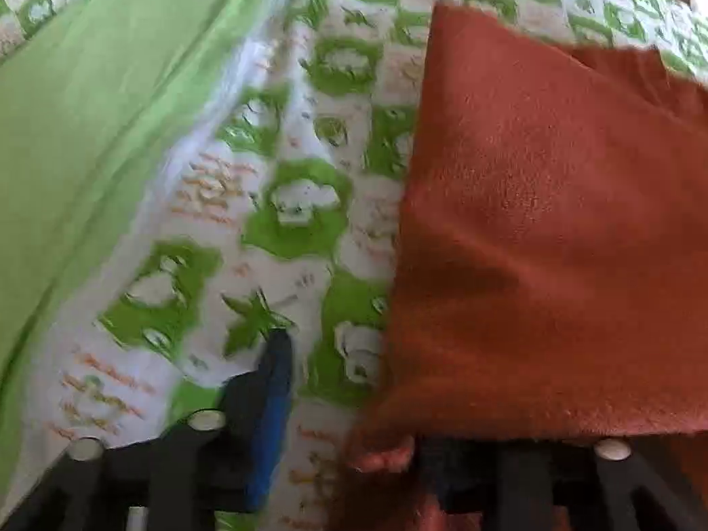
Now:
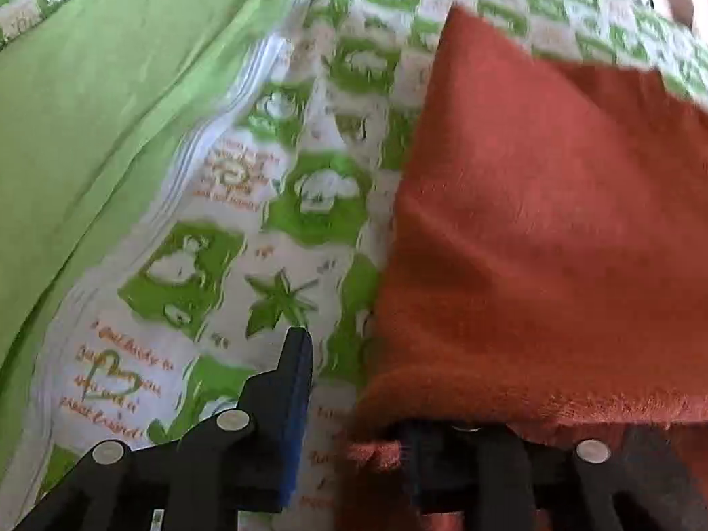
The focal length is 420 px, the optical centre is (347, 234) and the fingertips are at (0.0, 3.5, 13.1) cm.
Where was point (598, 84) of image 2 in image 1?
[595, 67]
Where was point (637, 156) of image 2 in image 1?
[646, 140]
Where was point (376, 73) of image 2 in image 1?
[356, 72]
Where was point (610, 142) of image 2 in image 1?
[618, 127]
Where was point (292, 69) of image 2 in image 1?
[271, 74]
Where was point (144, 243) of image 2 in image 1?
[124, 265]
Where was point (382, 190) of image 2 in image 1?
[363, 196]
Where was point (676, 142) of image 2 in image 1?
[682, 122]
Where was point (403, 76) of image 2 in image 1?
[385, 74]
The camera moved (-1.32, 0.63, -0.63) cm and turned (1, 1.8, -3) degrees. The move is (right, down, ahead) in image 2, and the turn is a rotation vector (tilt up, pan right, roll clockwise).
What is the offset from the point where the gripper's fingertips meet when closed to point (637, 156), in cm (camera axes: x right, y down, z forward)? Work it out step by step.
Match in image 1: (646, 140)
Lens distortion: too large to triangulate
Estimated depth ≈ 19.1 cm
Right of the camera ≈ 16.2 cm
Down from the camera ≈ -4.3 cm
Offset = (right, down, depth) - fingertips = (16.2, -4.3, 19.1) - (0.0, 3.5, 13.1) = (16.2, -7.8, 6.0) cm
Would closing now pinch that exact spot? no
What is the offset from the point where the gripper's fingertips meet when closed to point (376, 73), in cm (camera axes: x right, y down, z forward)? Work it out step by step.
Match in image 1: (356, 72)
Lens distortion: small
With the camera's turn undone = (356, 72) rotated by (-1, -1.8, 3) degrees = (351, 81)
Disparity in x = 351 - 376 = -25 px
Pixels from centre = 351 - 347 = 4 px
Depth = (focal length * move right - pixels from centre * move ahead) / disparity = (420 * (-1.32) - 4 * (-0.63)) / (-25) = (-554.4 - (-2.52)) / (-25) = -551.88 / (-25) = 22.1 cm
Right of the camera ≈ 1.6 cm
Down from the camera ≈ -8.9 cm
Offset = (right, down, depth) - fingertips = (1.6, -8.9, 22.1) - (0.0, 3.5, 13.1) = (1.6, -12.4, 9.0) cm
Would closing now pinch that exact spot? no
